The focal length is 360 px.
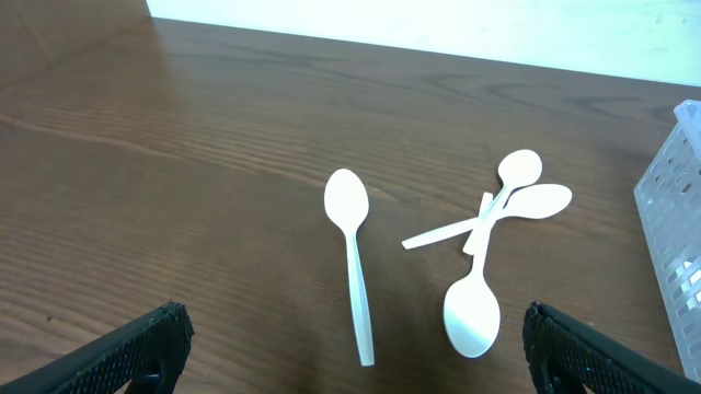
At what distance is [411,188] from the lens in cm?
33.4

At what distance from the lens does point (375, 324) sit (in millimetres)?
238

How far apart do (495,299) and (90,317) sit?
10.95 inches

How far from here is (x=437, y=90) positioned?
18.71 inches

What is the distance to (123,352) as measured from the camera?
0.230 ft

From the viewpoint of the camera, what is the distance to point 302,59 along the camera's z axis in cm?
53.2

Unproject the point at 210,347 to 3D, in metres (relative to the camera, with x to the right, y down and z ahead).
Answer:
(-0.090, 0.095, 0.224)

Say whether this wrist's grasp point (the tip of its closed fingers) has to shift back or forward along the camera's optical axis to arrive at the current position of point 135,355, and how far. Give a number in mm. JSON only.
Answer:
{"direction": "back", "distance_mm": 21}

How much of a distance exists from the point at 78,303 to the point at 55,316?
14mm

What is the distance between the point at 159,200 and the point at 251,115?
153 mm

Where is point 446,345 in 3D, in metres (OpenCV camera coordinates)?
(0.061, 0.095, 0.229)

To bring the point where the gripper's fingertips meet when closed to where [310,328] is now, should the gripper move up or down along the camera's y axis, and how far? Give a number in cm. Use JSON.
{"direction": "down", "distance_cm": 5.3}

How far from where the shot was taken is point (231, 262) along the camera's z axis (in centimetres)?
27.0

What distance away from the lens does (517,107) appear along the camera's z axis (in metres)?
0.448

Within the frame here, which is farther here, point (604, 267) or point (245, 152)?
point (245, 152)

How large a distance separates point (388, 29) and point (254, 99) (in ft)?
0.847

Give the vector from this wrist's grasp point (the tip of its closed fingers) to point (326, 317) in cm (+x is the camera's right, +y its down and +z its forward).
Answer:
(-1.6, 4.7, 14.5)

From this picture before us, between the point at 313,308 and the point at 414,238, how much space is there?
9.8 cm

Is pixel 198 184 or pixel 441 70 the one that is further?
pixel 441 70

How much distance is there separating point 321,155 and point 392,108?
12.6 centimetres

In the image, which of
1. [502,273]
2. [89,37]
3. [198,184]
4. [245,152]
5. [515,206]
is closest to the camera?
[502,273]

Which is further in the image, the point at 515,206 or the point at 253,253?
the point at 515,206

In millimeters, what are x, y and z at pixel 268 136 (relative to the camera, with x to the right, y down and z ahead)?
(-91, -67, 388)

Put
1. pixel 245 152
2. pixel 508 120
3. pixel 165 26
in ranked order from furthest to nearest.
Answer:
1. pixel 165 26
2. pixel 508 120
3. pixel 245 152

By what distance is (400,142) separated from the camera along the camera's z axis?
1.266 feet

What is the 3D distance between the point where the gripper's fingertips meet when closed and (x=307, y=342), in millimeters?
148

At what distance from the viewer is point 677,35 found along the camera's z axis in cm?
47.2
